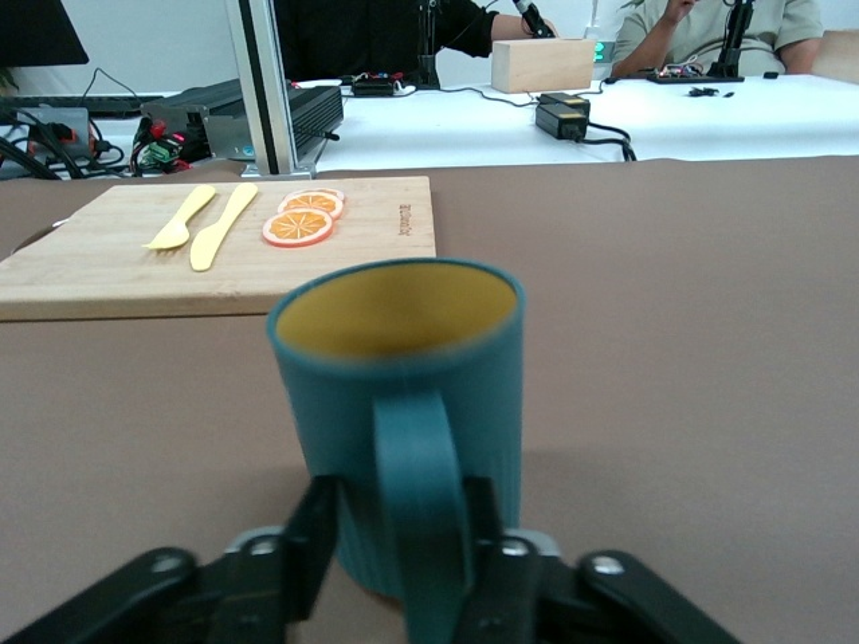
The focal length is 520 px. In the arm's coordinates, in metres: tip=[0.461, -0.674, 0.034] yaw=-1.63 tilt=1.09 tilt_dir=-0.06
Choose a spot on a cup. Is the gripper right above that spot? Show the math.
Cup: pixel (396, 403)
Where the gripper would land: (401, 524)
Gap right in the image ≈ 0.001 m
Gap up in the image ≈ 0.001 m
Image right, in the arm's axes = (cos(yaw), sin(yaw)) = (cos(-1.63), sin(-1.63)) = (-0.059, -0.998)
Image up, in the arm's axes = (-sin(yaw), cos(yaw)) = (0.998, -0.059)
Move = gap right × image right + gap up × image up = 0.001 × (-0.059, -0.998) + 0.001 × (0.998, -0.059) = (0.001, -0.001) m
Goal = tip + move = (0.461, -0.674) + (0.001, -0.001) = (0.462, -0.675) m
Distance to move = √(0.001² + (-0.001)²) = 0.001 m
Lined up (within 0.02 m)? 0.001 < 0.02, so yes
